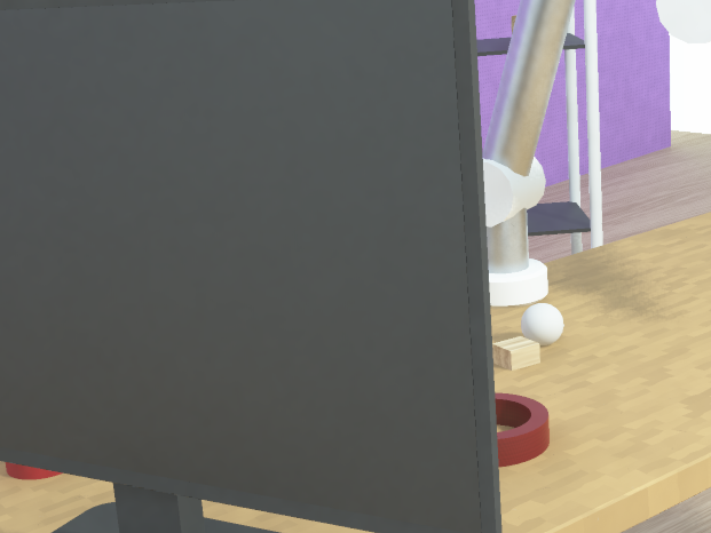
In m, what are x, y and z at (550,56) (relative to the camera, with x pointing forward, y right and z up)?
(1.360, 0.204, 0.220)

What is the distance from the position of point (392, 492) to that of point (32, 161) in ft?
1.027

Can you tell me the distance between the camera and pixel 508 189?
4.589ft

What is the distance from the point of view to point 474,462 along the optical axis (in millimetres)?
730

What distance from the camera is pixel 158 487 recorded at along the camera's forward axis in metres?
0.859

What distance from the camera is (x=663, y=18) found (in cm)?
114.7

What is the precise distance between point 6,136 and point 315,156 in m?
0.235

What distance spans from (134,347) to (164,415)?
4.8cm

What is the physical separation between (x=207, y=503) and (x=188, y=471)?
0.584ft

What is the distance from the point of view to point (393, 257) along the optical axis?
28.38 inches

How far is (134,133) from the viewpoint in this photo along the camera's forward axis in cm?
78.9

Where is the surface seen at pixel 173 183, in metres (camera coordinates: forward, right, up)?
(0.784, -0.110, 0.050)

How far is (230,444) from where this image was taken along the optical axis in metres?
0.817

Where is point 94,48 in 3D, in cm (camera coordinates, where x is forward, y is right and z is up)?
(78.7, -15.8, 13.2)

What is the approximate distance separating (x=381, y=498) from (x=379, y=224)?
167mm

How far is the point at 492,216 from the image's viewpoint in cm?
141.9

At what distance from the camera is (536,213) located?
7.514 ft
